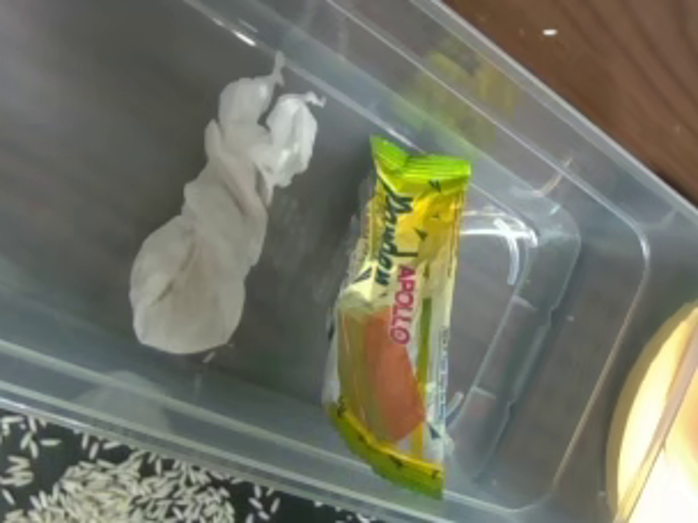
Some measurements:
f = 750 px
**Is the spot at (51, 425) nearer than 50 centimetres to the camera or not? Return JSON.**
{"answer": true}

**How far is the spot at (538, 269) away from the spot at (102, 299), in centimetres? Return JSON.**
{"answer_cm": 18.9}

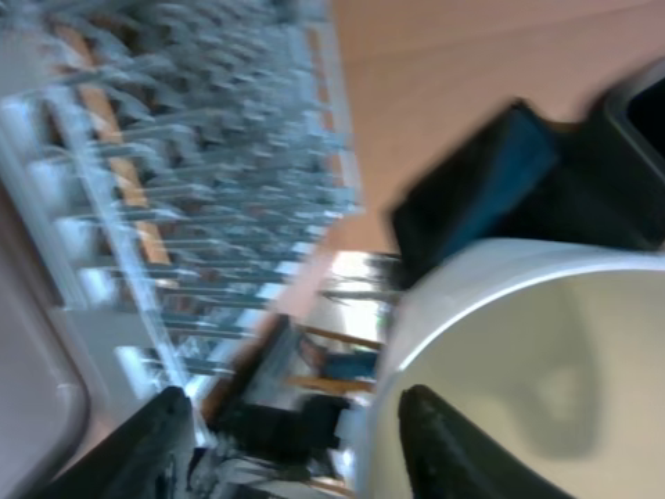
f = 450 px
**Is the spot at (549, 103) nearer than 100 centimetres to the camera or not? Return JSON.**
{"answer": true}

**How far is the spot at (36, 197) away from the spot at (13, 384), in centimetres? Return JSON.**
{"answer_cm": 14.4}

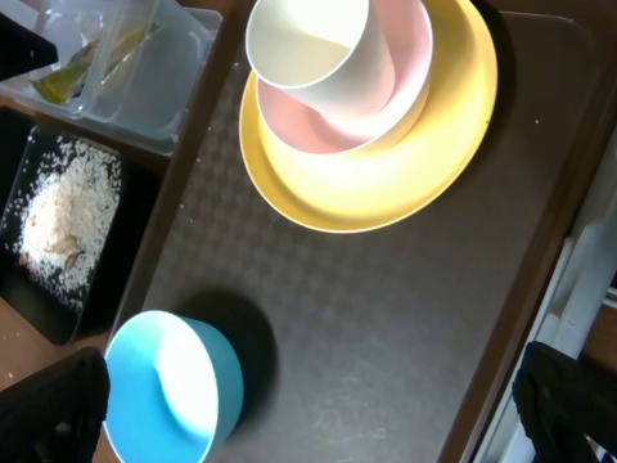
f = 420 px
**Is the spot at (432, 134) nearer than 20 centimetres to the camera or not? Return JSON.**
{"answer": false}

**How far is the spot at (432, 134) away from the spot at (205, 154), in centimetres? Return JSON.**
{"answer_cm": 19.7}

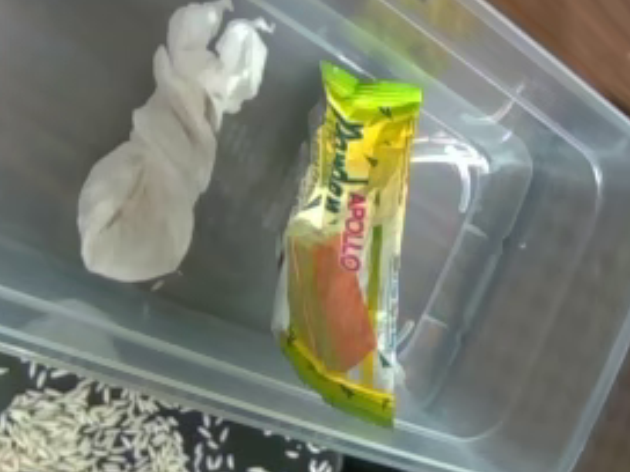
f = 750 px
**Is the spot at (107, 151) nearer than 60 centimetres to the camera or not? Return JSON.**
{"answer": true}

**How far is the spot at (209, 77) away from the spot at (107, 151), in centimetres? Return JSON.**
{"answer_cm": 5.1}

